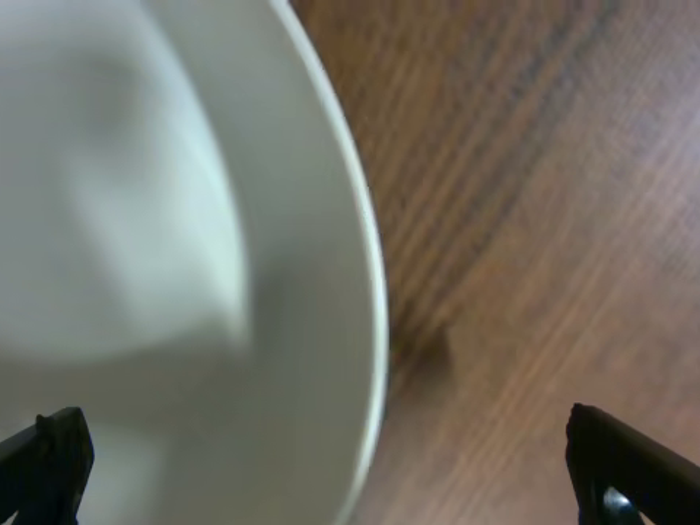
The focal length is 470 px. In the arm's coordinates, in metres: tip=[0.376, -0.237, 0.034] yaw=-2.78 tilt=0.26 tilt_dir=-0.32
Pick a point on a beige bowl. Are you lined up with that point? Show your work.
Beige bowl: at (75, 219)
Going straight down, the gripper lands at: (320, 424)
Error right in the image ≈ -0.082 m
Error up in the image ≈ 0.033 m
Image right, in the arm's axes = (cos(yaw), sin(yaw)) = (cos(-2.78), sin(-2.78)) = (-0.935, -0.354)
Image up, in the arm's axes = (-sin(yaw), cos(yaw)) = (0.354, -0.935)
Move = error right × image right + error up × image up = -0.082 × (-0.935, -0.354) + 0.033 × (0.354, -0.935) = (0.088, -0.002) m
New position = tip + move = (0.376, -0.237) + (0.088, -0.002) = (0.464, -0.239) m
Distance to move = √(0.088² + (-0.002)²) = 0.088 m
Lined up (within 0.02 m)? 0.088 ≥ 0.02, so no
